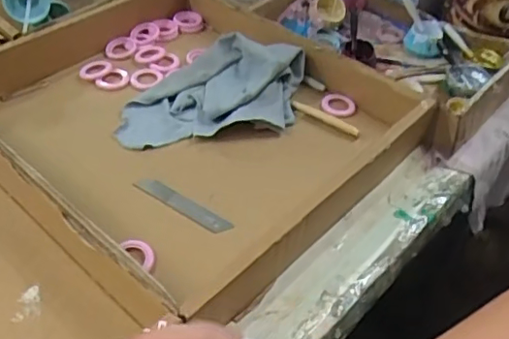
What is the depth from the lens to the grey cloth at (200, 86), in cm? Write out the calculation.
Edge pixels: (126, 104), (302, 80)
Physical span across the view ≈ 19.0 cm
Span in pixels = √((302 − 126)² + (104 − 80)²) = 178 px
Focal length ≈ 570 px
Distance = focal length × physical span ÷ span in pixels = 570 × 19.0 ÷ 178 = 60.8 cm
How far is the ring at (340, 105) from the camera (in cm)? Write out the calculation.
Edge pixels: (322, 98), (355, 112)
Physical span across the view ≈ 4.0 cm
Span in pixels = √((355 − 322)² + (112 − 98)²) = 36 px
Distance = focal length × physical span ÷ span in pixels = 570 × 4.0 ÷ 36 = 63.3 cm
